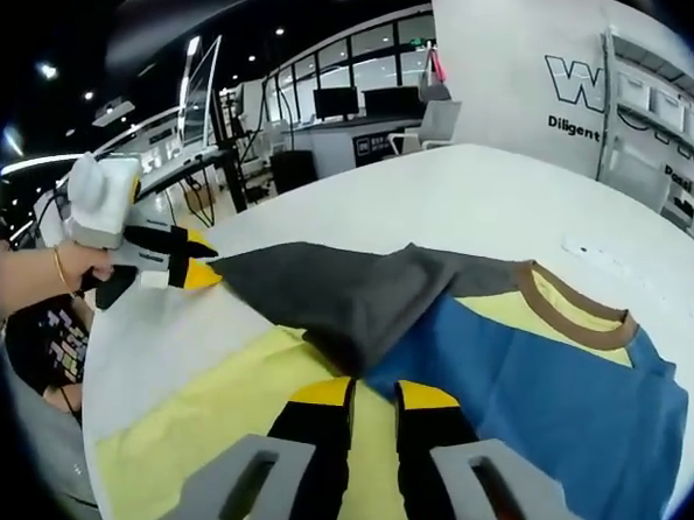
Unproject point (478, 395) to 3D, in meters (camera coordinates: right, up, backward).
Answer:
(0.073, -0.077, -0.109)

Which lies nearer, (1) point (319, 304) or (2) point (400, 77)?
(1) point (319, 304)

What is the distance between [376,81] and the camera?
120.06 inches

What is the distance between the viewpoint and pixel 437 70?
169.8 cm

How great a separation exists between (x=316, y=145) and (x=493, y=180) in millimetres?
1972

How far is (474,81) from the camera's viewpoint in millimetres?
1647

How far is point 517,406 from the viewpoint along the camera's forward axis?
0.318 ft

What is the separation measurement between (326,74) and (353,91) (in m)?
2.03

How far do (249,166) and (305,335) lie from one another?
12.992ft

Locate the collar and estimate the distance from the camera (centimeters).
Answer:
(565, 315), 13.4 centimeters

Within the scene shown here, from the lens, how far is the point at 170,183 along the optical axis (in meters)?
0.39

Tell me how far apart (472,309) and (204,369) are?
0.21 metres

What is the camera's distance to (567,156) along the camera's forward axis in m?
1.40

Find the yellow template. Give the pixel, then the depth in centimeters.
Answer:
(203,420), 11.8 centimeters

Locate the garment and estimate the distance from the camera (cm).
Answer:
[541,373], 10.7 cm

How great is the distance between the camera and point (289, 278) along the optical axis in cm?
22.8

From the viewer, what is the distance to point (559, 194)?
0.35 meters

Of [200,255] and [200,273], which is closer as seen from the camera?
[200,273]

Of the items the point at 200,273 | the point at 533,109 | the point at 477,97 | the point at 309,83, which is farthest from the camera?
the point at 309,83

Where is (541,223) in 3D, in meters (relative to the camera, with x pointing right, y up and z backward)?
(0.269, 0.055, -0.262)
